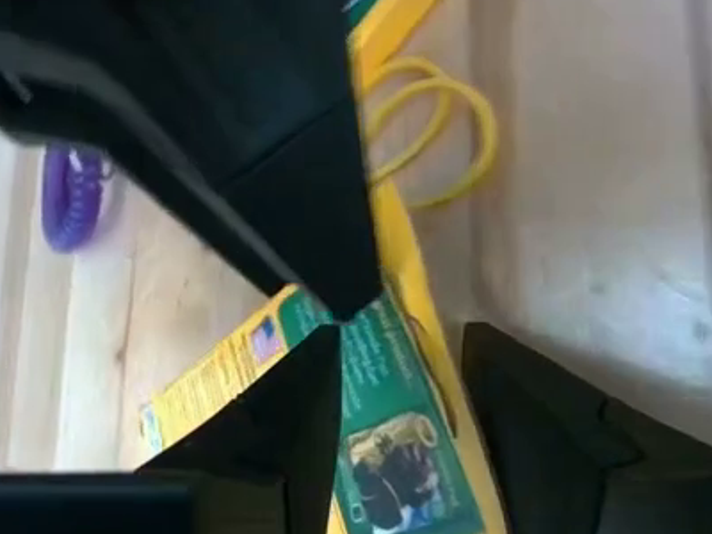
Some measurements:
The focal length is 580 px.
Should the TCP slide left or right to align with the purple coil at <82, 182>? Left
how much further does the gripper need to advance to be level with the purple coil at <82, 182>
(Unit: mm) About 108 mm
